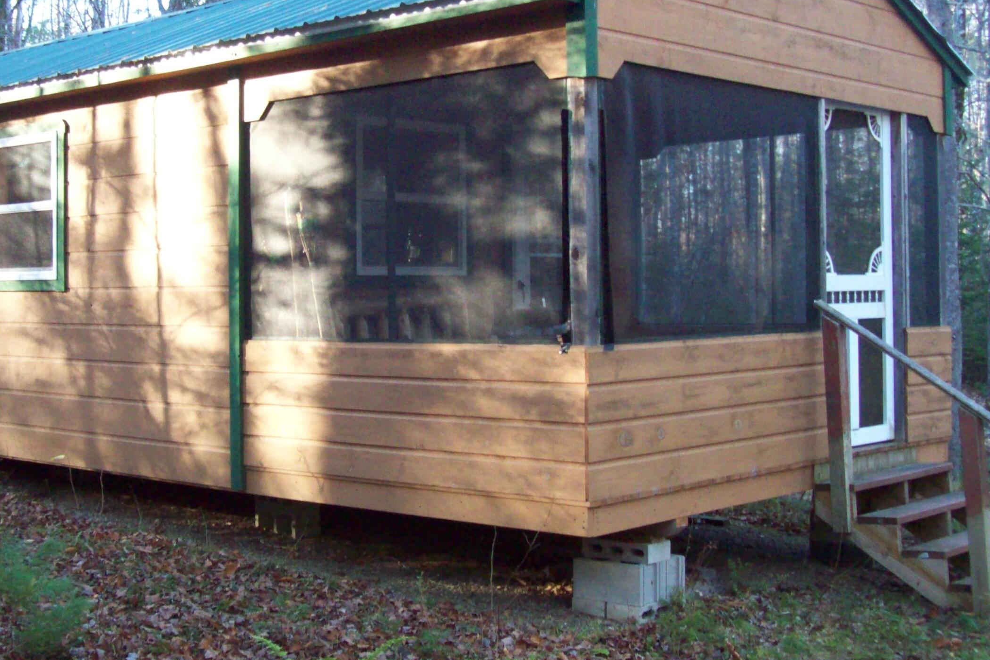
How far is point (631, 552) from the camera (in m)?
7.202
